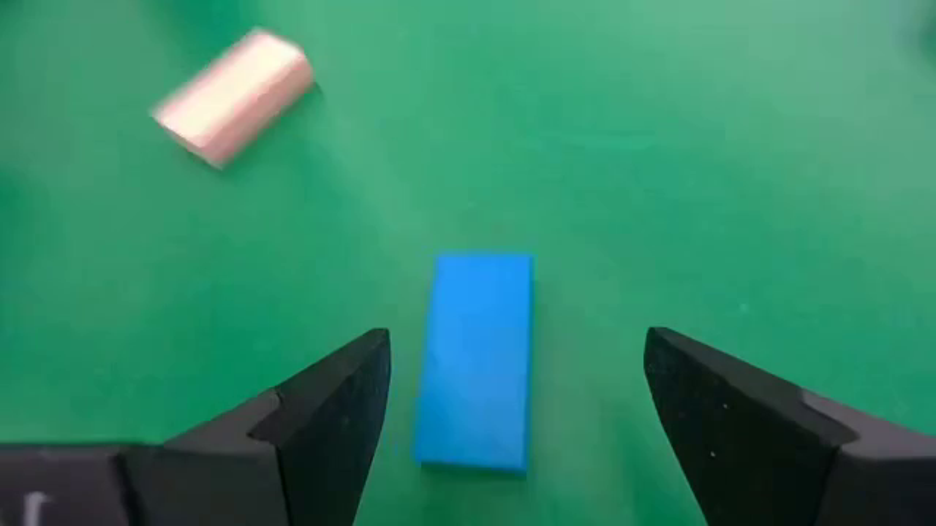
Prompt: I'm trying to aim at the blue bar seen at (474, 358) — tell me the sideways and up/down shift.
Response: 0.9 cm to the left, then 1.3 cm down

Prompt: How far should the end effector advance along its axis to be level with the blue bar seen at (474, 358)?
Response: 1.6 cm

